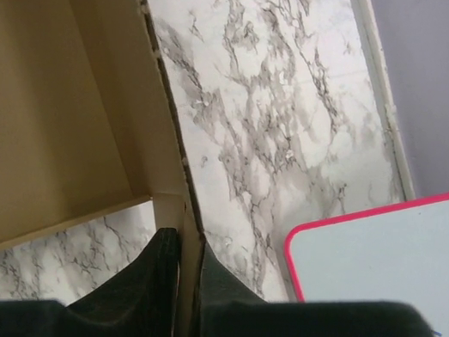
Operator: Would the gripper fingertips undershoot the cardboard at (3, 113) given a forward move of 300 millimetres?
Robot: Nope
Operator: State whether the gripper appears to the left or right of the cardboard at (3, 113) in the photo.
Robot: right
